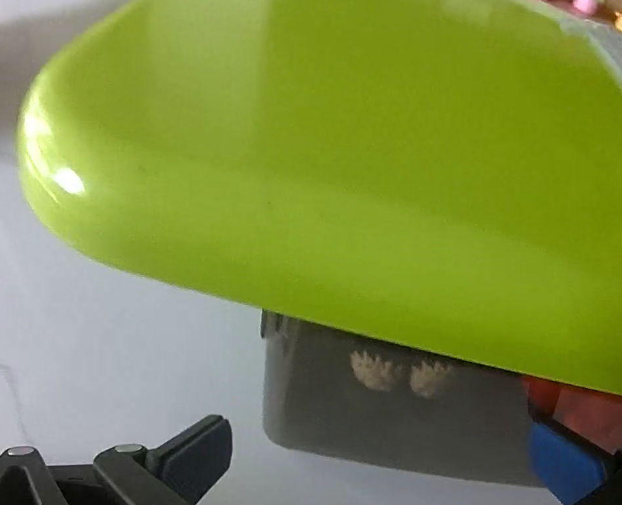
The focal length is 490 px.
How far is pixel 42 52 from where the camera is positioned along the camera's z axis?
0.457 metres

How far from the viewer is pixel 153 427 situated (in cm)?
23.7

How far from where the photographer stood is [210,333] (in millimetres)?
278

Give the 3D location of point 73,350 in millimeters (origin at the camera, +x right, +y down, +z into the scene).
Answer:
(-139, 52, 258)

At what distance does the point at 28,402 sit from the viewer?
0.234m

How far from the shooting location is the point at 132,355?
26.2 cm

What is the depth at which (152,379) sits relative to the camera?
255 mm

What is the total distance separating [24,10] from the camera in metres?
0.529

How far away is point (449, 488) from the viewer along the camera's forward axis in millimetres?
236

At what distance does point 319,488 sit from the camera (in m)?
0.230

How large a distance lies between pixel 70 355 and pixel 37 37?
430 millimetres

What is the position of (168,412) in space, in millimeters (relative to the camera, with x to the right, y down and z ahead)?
(-78, 81, 244)

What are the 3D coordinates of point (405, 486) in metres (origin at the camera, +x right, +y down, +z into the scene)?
(0.047, 0.122, 0.234)
